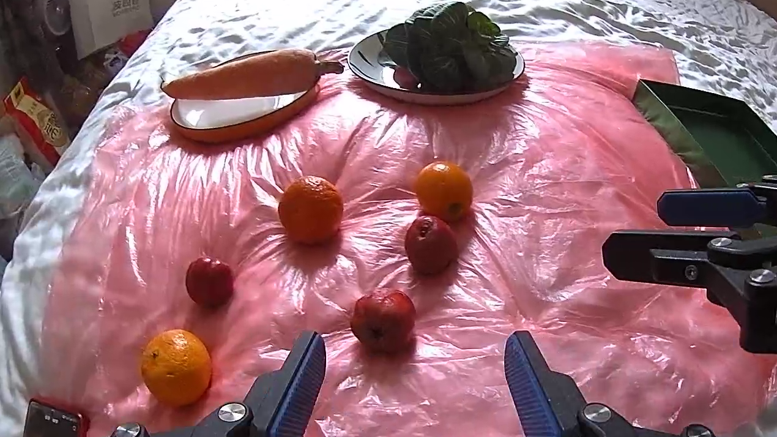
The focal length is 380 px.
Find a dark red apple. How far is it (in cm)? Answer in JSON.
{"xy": [383, 320], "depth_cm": 18.5}
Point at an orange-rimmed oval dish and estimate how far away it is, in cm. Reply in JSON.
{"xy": [239, 112], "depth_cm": 34.3}
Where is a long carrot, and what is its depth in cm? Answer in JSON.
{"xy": [247, 73], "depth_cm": 32.8}
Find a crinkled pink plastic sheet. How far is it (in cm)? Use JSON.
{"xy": [532, 209], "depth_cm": 24.8}
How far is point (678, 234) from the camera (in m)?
0.09
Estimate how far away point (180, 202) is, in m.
0.25
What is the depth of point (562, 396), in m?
0.08
